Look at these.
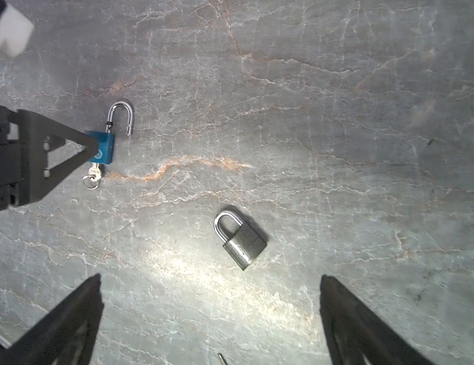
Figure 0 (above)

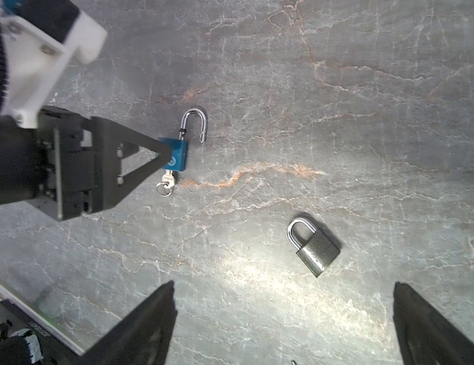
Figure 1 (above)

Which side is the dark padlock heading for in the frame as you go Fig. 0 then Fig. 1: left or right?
Right.
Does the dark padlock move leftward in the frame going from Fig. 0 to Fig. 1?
No.
